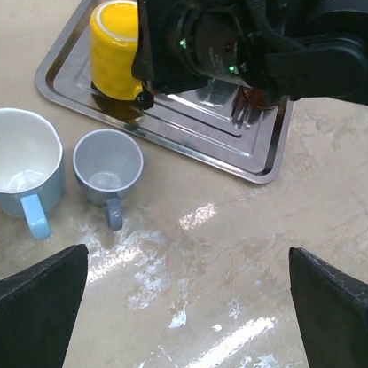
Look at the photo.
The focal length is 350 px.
What distance is the light blue mug at (x=10, y=158) from the camera at? Answer in a sentence. The light blue mug at (x=10, y=158) sits about 36.0 cm away.
What distance is the small grey mug at (x=107, y=166) from the camera at? Answer in a sentence. The small grey mug at (x=107, y=166) sits about 42.0 cm away.
What distance is point (x=69, y=136) from the camera at? Answer in a sentence. Point (x=69, y=136) sits about 44.3 cm away.
What distance is point (x=339, y=41) from the camera at? Answer in a sentence. Point (x=339, y=41) sits about 17.6 cm away.
What distance is point (x=146, y=325) from the camera at? Answer in a sentence. Point (x=146, y=325) sits about 38.2 cm away.
